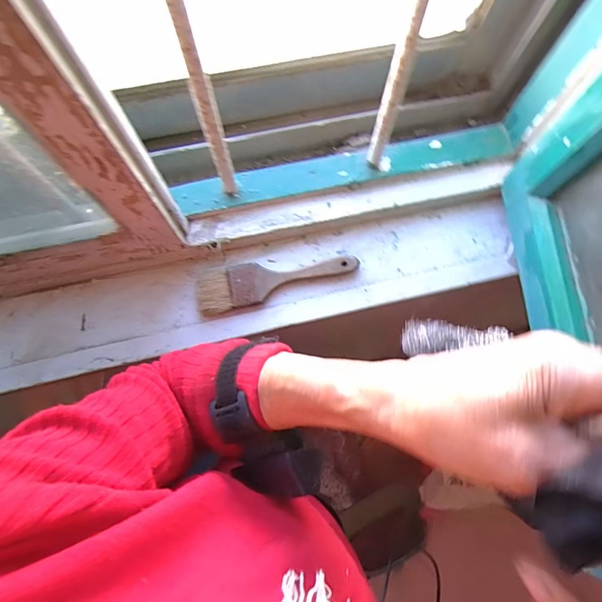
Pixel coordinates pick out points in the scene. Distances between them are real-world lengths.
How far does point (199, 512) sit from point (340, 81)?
0.451m

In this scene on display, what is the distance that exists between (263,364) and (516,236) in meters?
0.306

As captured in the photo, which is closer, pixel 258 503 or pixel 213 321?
pixel 258 503

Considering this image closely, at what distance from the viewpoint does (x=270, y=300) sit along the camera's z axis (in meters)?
0.410

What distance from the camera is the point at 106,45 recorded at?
0.231 meters

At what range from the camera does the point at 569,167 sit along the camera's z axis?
1.072ft

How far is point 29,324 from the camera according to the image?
40.6 cm

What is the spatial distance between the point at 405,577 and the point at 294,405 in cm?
118.9

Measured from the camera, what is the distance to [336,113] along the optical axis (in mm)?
483

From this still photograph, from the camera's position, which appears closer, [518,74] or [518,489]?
[518,489]

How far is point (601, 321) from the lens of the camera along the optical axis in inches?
12.68

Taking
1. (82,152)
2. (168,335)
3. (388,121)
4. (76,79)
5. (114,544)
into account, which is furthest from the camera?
(168,335)

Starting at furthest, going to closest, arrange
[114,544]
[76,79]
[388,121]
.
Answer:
[388,121] > [76,79] > [114,544]

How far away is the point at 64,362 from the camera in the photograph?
0.392 m

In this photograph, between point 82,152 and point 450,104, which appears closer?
point 82,152

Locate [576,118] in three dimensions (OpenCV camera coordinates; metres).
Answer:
(0.224, -0.149, 0.306)

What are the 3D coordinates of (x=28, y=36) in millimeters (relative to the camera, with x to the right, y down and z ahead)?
(-126, -123, 175)

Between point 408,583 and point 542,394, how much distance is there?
1.252 meters

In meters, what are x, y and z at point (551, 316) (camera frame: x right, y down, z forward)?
(0.230, 0.014, 0.346)

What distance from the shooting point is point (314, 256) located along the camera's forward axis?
0.427 metres

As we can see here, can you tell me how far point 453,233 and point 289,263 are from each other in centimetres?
19.3

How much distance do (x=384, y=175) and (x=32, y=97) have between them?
32.3 centimetres

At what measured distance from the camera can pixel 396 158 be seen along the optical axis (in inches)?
16.58
